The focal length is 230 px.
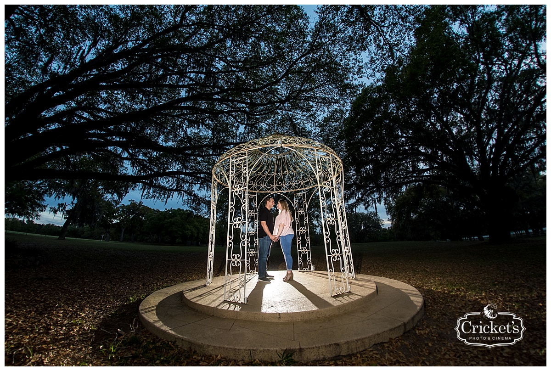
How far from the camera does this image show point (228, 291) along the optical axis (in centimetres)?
406

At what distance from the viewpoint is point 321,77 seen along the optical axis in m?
10.4

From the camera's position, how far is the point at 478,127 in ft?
38.7

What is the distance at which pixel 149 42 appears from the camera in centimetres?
825

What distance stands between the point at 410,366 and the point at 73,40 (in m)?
12.5

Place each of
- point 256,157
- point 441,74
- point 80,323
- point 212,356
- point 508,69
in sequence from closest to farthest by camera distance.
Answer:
point 212,356, point 80,323, point 256,157, point 441,74, point 508,69

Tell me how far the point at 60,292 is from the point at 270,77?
9.86m

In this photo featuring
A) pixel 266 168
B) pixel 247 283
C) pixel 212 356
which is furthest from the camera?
pixel 266 168

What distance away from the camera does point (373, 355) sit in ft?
8.39

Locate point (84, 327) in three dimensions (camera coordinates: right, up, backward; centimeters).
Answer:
(-293, -218, -354)

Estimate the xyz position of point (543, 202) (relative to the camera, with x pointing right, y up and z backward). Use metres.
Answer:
(28.00, -1.80, -24.02)

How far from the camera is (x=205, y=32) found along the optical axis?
8766 millimetres

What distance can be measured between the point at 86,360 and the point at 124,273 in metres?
5.59

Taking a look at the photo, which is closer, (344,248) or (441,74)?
(344,248)

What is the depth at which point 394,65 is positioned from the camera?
10.1 metres

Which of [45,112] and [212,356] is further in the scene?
[45,112]

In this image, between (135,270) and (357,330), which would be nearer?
(357,330)

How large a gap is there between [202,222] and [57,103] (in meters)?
36.8

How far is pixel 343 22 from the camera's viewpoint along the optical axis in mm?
8875

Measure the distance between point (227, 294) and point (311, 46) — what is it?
9633mm

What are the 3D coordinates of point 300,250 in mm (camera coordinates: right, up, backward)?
(782, -1993, -7051)

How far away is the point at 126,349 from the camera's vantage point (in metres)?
2.81

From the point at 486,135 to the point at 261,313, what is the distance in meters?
15.5
